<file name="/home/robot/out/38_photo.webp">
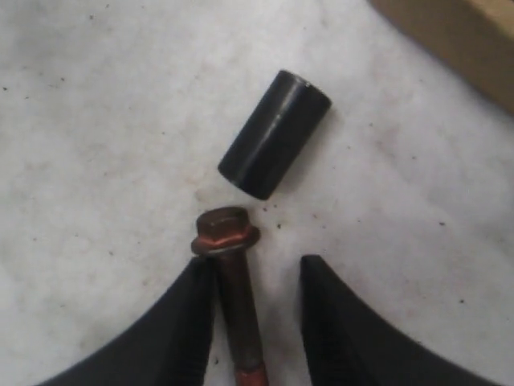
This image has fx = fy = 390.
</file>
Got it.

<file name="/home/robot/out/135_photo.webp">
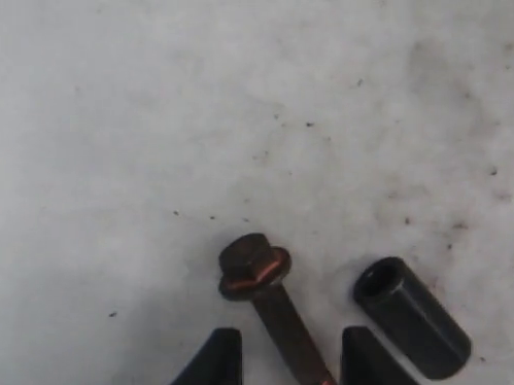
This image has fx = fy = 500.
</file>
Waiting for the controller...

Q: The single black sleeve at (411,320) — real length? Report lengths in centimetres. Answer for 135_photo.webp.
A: 3.8
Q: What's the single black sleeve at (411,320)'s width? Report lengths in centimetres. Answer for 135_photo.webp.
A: 1.7
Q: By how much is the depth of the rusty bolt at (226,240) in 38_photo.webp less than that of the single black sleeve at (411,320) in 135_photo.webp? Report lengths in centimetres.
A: 2.7
